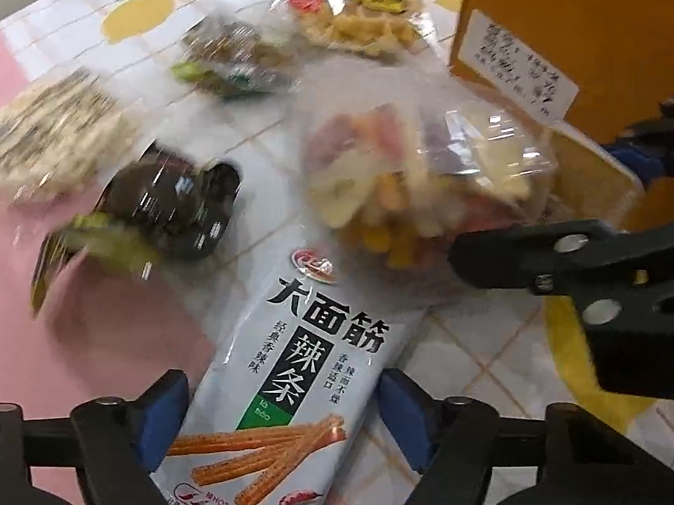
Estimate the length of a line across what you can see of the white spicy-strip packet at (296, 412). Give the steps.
Physical size ≈ 5.2 cm
Opposite edges: (209, 366), (349, 441)
Apparent size = √((349 − 209)² + (441 − 366)²) = 159 px
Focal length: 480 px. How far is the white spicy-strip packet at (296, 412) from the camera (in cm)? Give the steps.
Depth = focal length × physical size ÷ apparent size = 480 × 5.2 ÷ 159 = 15.7 cm
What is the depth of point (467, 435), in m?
0.085
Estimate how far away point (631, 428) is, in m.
0.147
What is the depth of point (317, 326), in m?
0.156
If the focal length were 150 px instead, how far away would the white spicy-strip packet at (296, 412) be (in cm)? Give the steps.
Depth = focal length × physical size ÷ apparent size = 150 × 5.2 ÷ 159 = 4.9 cm
